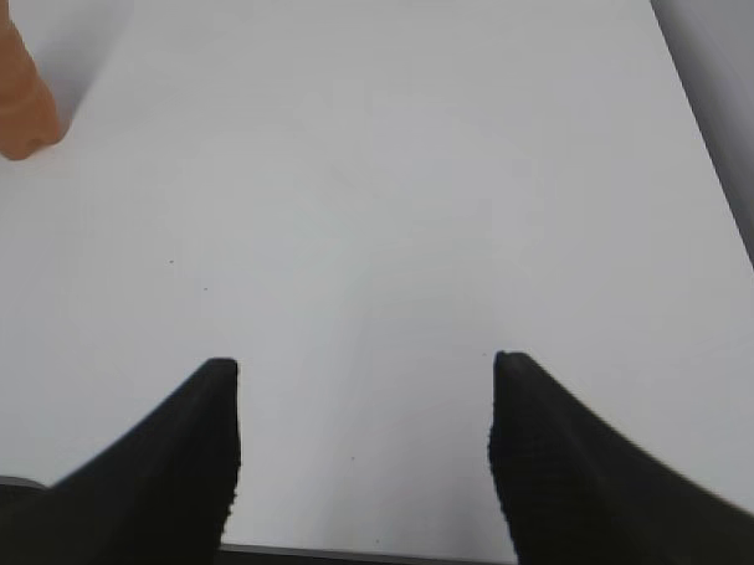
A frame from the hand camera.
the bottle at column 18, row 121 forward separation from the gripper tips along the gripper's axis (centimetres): 34.0
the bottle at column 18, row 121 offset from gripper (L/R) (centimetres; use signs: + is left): 23.8
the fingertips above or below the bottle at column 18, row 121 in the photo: below
